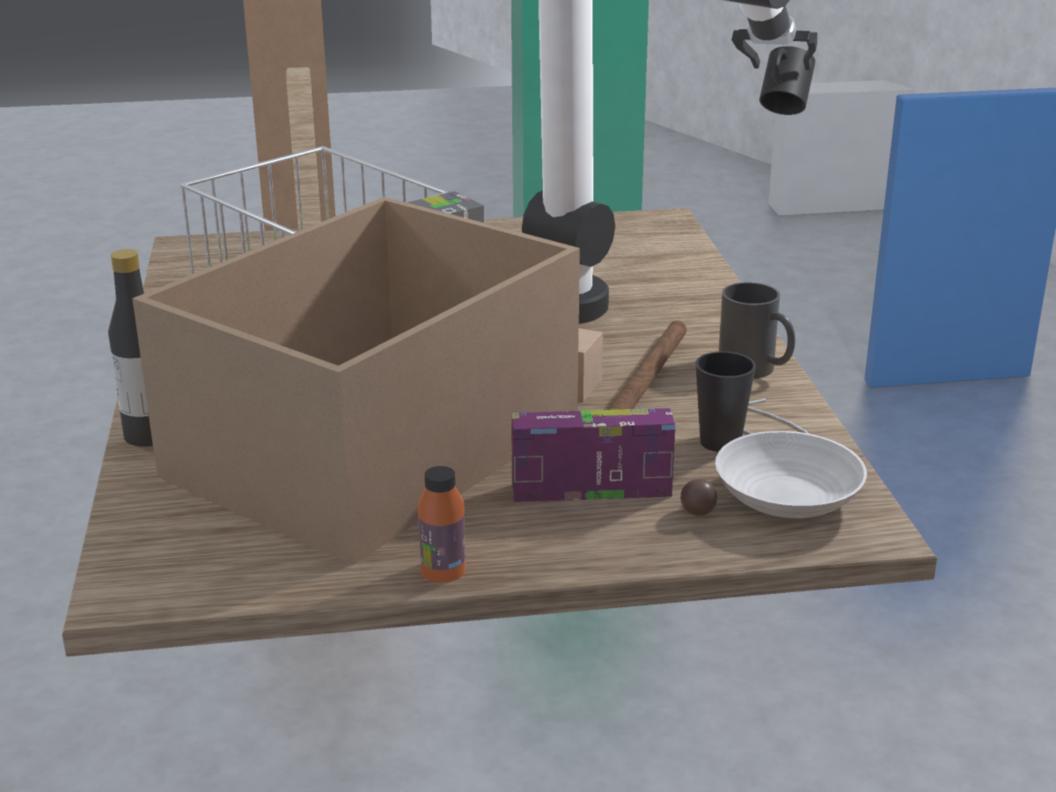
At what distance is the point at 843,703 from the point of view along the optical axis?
2.552 metres

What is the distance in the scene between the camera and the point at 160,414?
1593 millimetres

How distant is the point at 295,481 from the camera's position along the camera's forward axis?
1491mm

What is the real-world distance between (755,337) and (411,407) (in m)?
0.538

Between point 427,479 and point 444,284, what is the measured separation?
44.8 cm

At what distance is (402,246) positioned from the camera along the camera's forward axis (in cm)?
182.8

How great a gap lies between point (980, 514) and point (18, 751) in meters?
1.974

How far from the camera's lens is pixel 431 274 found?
5.953 ft

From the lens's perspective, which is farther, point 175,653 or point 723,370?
point 175,653

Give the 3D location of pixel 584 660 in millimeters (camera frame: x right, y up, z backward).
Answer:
(104, -485, -2664)

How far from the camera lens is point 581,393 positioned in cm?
179.9

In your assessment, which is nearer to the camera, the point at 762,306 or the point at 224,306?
the point at 224,306

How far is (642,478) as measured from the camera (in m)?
1.588

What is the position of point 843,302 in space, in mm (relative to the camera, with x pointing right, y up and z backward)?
(895, 266, -4119)

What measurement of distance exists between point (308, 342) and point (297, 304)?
0.058 m

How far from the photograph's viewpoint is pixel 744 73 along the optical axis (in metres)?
5.204

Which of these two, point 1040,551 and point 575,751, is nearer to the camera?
point 575,751

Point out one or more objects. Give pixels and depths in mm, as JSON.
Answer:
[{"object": "cup", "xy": [722, 396], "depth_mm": 1649}, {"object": "mug", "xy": [786, 81], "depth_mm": 2321}]
